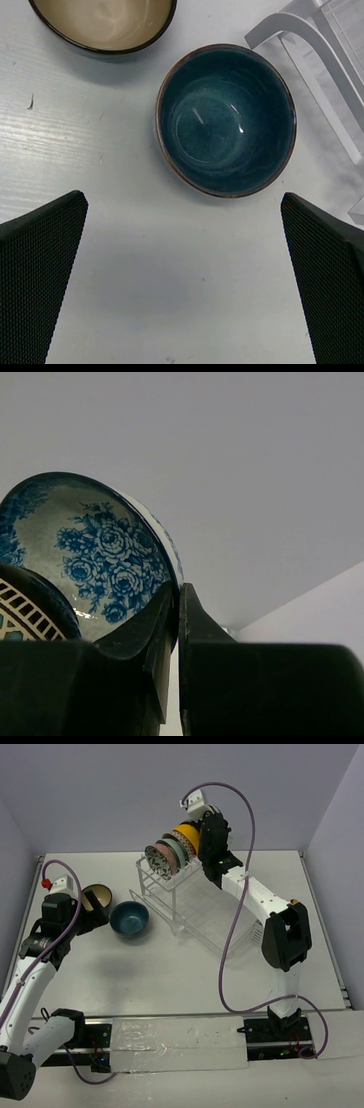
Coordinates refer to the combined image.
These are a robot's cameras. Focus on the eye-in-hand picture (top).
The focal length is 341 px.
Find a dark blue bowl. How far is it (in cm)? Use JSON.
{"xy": [226, 119], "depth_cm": 36.9}
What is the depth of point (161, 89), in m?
0.285
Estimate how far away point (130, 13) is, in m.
0.332
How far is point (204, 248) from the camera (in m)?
0.357
